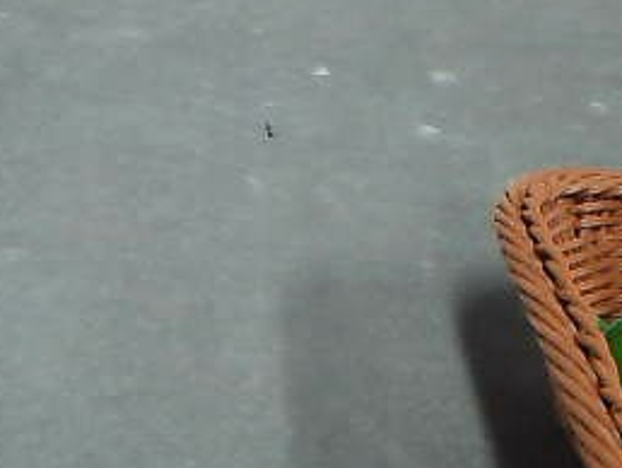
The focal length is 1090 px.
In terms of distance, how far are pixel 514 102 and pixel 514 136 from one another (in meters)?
0.04

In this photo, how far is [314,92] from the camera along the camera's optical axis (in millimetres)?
573

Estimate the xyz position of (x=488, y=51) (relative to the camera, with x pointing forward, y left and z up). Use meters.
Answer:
(0.649, -0.102, 0.105)

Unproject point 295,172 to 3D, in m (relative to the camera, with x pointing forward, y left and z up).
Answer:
(0.489, 0.007, 0.027)

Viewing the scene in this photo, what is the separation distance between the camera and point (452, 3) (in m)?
0.72

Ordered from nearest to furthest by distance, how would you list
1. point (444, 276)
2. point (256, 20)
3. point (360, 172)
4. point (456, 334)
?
point (456, 334) → point (444, 276) → point (360, 172) → point (256, 20)

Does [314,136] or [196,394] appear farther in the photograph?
[314,136]

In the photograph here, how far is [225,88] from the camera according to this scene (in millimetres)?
565

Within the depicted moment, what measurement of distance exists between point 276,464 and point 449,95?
31.3 centimetres

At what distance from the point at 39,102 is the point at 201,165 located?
9.8cm

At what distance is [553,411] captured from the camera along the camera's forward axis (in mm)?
356

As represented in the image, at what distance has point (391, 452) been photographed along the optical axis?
0.33m

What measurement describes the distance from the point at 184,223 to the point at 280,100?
0.459 ft

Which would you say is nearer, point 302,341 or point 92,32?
point 302,341

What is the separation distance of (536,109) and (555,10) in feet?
0.57

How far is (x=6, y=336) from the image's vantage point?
361mm

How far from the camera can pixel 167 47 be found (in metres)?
0.61

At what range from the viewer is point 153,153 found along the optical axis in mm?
492

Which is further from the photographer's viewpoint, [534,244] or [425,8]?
[425,8]

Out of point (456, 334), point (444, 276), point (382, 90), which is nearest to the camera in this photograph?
point (456, 334)

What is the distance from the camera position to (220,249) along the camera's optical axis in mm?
426

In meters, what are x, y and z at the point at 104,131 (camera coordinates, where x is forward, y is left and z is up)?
(0.508, 0.096, 0.048)

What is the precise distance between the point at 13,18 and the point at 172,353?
33.6 centimetres
